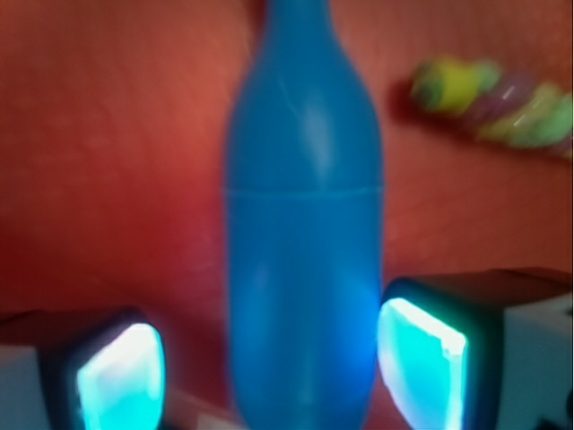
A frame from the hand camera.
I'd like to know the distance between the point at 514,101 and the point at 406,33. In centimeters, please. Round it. 4 centimeters
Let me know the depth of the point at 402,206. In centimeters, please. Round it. 10 centimeters
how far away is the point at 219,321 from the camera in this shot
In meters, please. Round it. 0.10 meters
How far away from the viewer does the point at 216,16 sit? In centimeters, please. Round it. 9 centimeters
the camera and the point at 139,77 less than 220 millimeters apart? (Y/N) Y
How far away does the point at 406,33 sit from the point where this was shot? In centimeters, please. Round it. 10 centimeters
